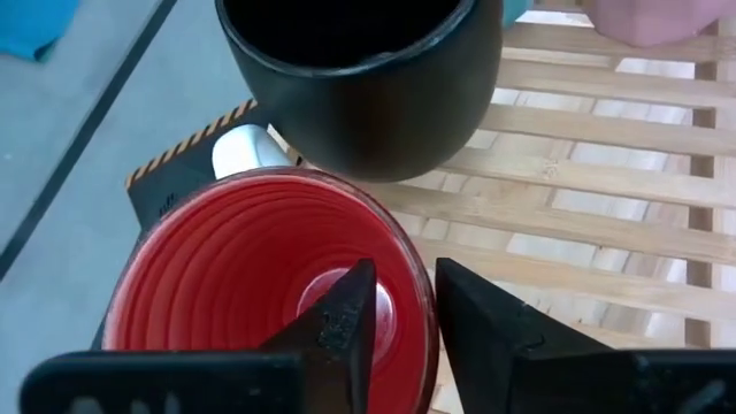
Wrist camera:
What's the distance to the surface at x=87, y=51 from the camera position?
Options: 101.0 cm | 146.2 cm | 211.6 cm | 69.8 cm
146.2 cm

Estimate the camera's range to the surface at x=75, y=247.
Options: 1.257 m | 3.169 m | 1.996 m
1.257 m

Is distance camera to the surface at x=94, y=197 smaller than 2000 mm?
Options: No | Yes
Yes

